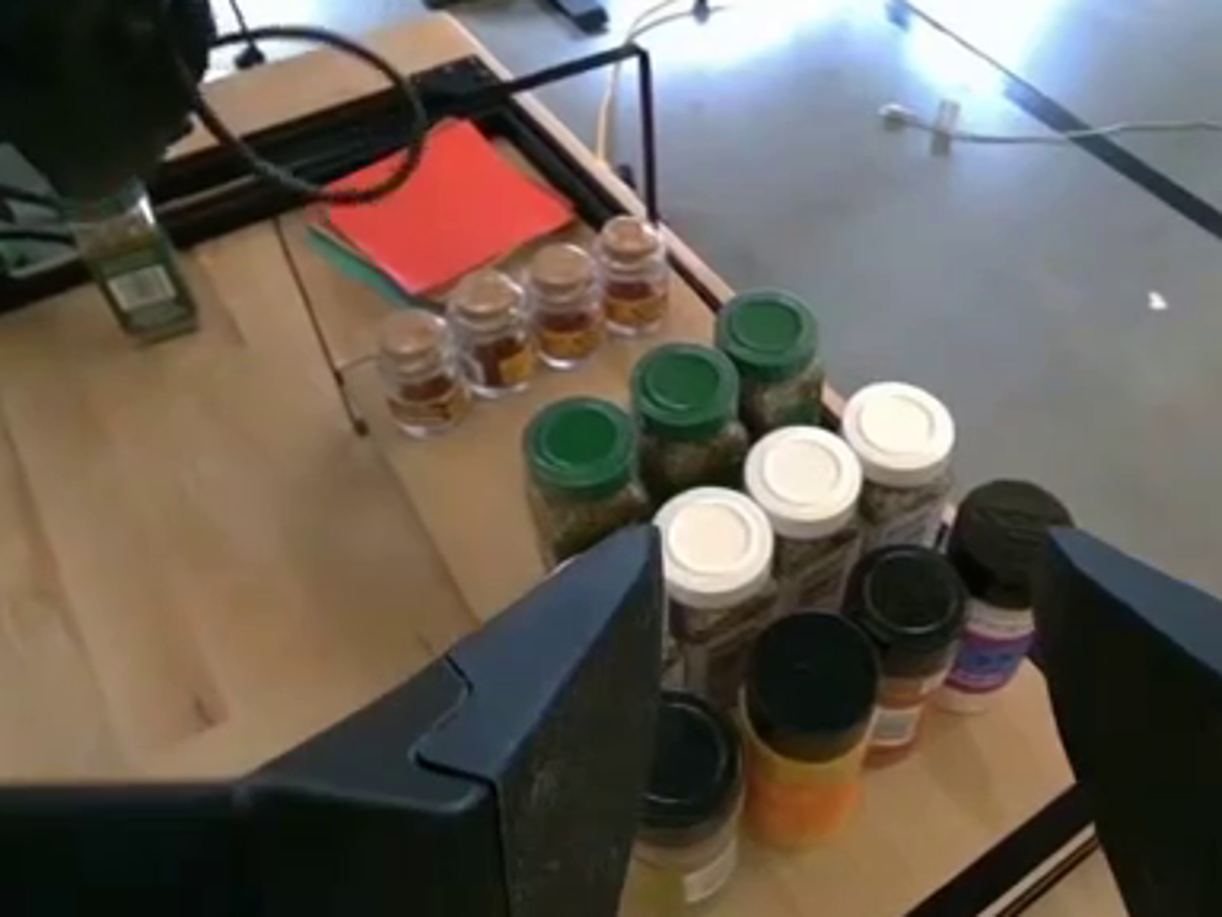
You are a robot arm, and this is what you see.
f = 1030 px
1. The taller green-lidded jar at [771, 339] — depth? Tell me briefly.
The distance between the lens and the taller green-lidded jar at [771, 339] is 0.438 metres.
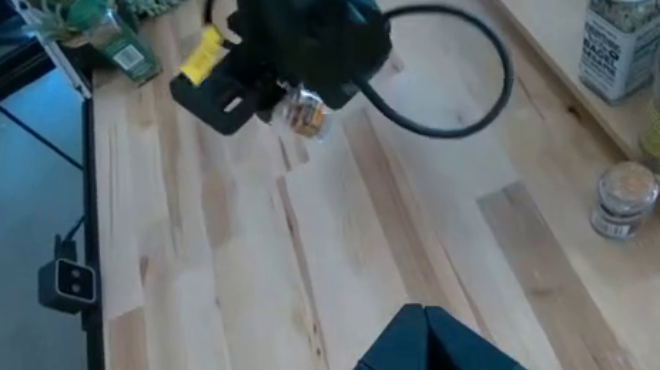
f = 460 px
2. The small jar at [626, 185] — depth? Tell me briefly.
The distance between the lens and the small jar at [626, 185] is 0.317 metres.
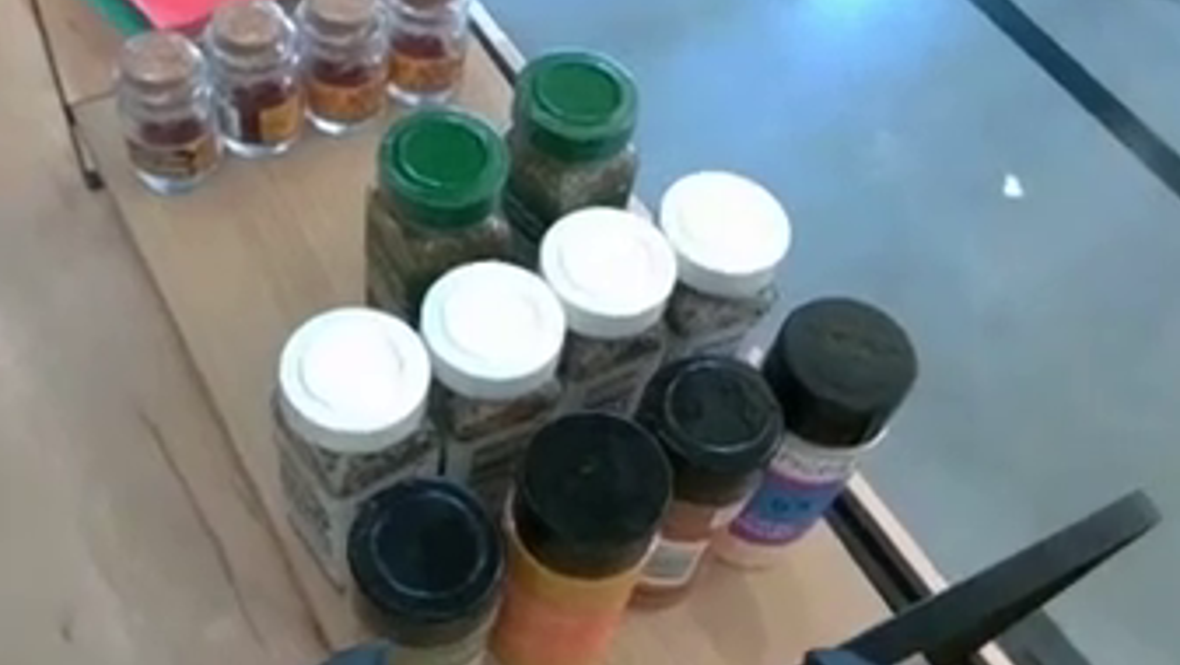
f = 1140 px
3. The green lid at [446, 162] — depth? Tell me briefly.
The distance between the lens and the green lid at [446, 162] is 0.381 metres.
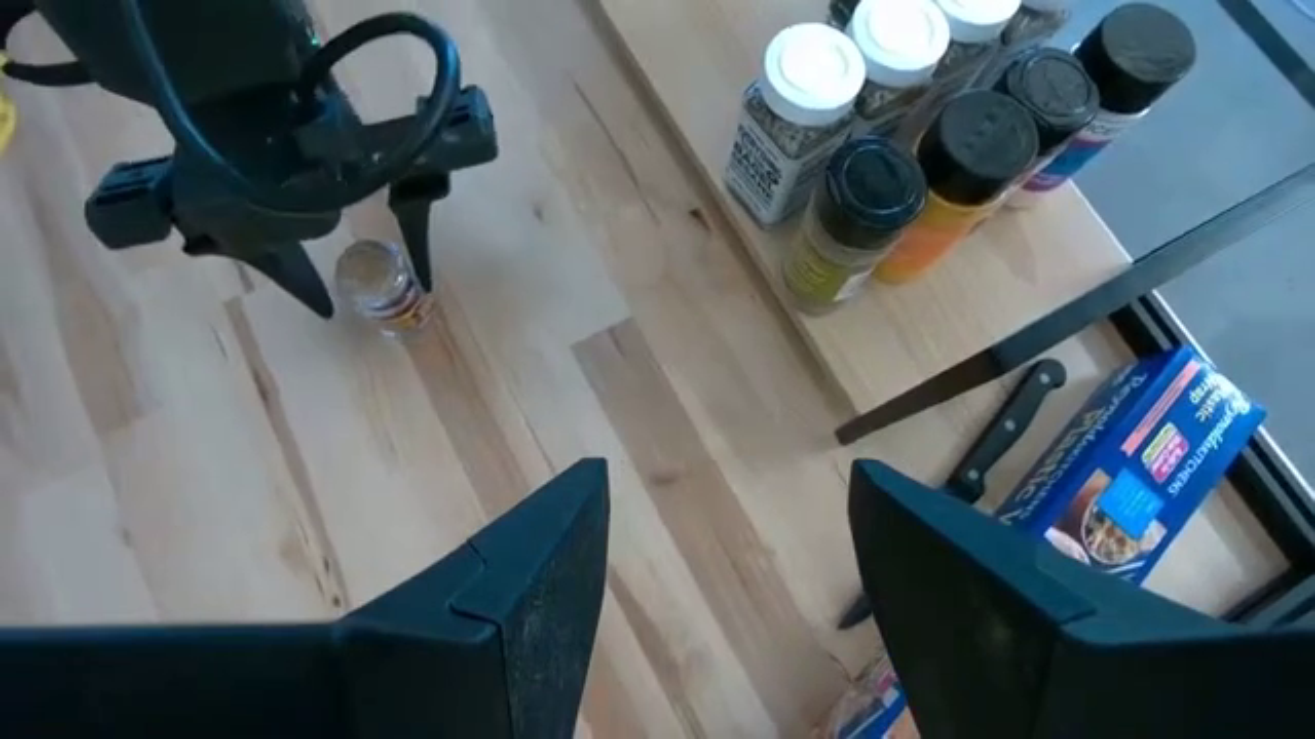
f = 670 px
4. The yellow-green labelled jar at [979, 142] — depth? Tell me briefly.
The distance between the lens and the yellow-green labelled jar at [979, 142] is 0.278 metres.
